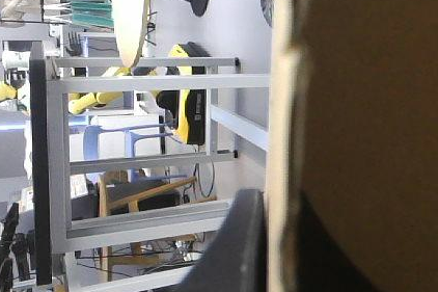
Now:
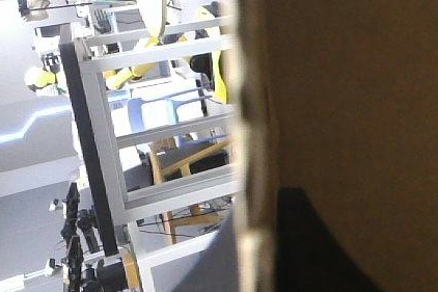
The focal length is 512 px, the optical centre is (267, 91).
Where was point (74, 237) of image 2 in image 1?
[6, 260]
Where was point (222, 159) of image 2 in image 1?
[173, 200]
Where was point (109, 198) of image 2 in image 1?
[52, 224]
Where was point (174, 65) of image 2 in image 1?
[139, 99]
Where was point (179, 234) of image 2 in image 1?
[115, 272]
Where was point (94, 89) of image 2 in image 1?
[57, 110]
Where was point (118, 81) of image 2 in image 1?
[81, 106]
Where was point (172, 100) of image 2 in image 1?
[132, 133]
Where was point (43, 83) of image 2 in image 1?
[1, 97]
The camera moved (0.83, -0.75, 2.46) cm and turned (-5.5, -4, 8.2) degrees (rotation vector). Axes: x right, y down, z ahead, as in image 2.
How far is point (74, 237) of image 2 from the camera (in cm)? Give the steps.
Match in image 1: (6, 260)
Lens distortion: small
Corrected for the turn = (6, 260) rotated by (5.5, 4, -8.2) degrees = (78, 234)
Disparity in x = 78 - 74 = 4 px, too small to triangulate
Depth ≈ 204.6 cm
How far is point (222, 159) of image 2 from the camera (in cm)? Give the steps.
Match in image 1: (173, 200)
Lens distortion: small
Corrected for the turn = (173, 200) rotated by (5.5, 4, -8.2) degrees = (223, 158)
Disparity in x = 223 - 222 = 1 px, too small to triangulate
Depth ≈ 377.4 cm
